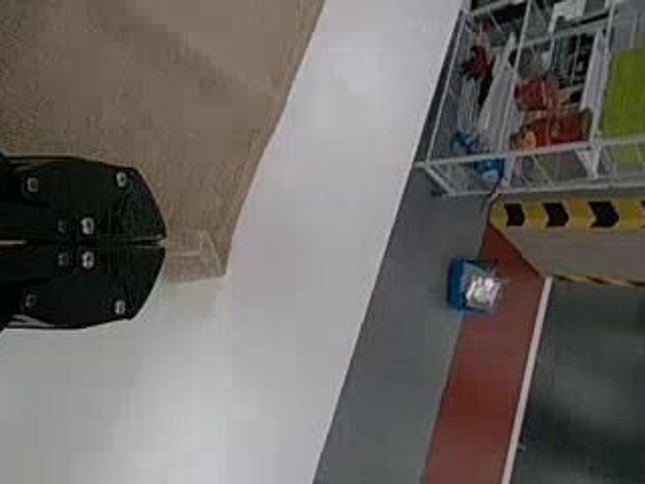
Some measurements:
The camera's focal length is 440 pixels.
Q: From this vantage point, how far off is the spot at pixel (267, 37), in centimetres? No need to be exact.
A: Maybe 30 centimetres.
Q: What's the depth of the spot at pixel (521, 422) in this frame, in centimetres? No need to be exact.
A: Somewhere near 256 centimetres.
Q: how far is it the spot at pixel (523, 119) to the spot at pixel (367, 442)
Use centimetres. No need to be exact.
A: 130 centimetres or so.
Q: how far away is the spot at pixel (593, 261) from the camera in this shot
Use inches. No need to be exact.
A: 88 inches.
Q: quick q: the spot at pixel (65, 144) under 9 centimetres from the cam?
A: no
